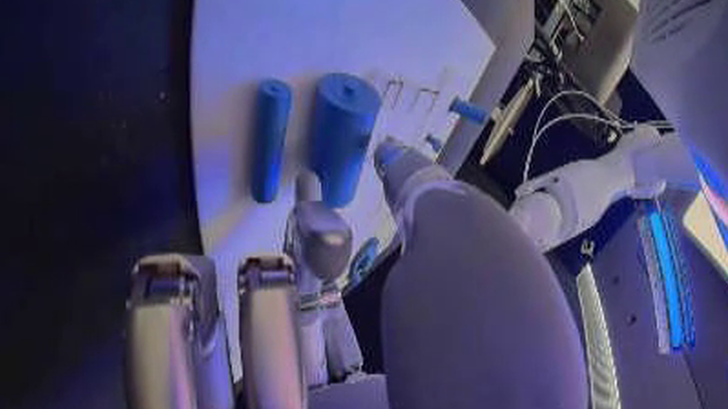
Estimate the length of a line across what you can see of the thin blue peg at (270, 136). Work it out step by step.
Actual span ~ 5.0 cm
Edge pixels: (266, 202), (274, 81)
Apparent span = sqrt((274 - 266)**2 + (202 - 81)**2) = 121 px
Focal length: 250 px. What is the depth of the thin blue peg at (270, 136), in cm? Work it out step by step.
Depth = focal length * actual span / apparent span = 250 * 5.0 / 121 = 10.3 cm
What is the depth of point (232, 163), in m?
0.109
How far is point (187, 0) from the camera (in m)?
0.053
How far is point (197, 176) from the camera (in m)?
0.097
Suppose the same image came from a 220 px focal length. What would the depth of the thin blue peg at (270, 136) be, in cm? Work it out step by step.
Depth = focal length * actual span / apparent span = 220 * 5.0 / 121 = 9.1 cm
